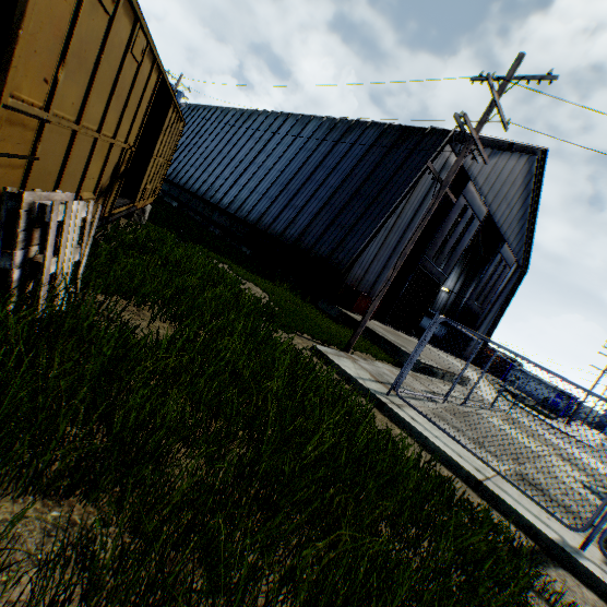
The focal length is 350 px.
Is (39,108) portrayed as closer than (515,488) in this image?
Yes

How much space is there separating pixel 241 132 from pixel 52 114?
3114cm

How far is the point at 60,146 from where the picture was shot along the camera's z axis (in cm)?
380

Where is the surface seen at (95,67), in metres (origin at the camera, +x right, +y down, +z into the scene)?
(-2.38, -2.71, 3.80)

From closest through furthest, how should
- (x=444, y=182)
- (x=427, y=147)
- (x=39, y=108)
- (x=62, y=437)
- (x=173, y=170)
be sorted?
(x=62, y=437) → (x=39, y=108) → (x=444, y=182) → (x=427, y=147) → (x=173, y=170)

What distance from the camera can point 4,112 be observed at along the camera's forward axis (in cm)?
252

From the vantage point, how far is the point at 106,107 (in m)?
4.64

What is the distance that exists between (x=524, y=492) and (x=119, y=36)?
29.8 feet

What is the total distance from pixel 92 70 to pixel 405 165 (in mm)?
17930

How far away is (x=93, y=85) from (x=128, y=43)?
1.14 meters

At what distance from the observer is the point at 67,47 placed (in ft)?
9.98

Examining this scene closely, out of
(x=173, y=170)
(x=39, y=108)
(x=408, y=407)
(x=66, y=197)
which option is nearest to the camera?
(x=39, y=108)

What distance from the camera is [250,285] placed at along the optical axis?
1368cm

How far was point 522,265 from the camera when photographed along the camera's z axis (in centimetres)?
3499

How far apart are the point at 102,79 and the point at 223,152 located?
97.0 ft

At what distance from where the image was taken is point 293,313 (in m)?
11.6

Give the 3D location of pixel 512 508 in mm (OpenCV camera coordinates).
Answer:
(3277, 3210, 5777)

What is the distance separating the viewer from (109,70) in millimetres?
4273

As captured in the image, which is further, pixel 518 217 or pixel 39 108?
pixel 518 217

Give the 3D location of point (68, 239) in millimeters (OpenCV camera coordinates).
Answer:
(-2620, -713, 3741)

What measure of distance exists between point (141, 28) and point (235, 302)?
17.6 feet

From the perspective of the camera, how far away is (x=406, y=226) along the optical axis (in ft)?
66.6

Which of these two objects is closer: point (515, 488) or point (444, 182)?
point (515, 488)
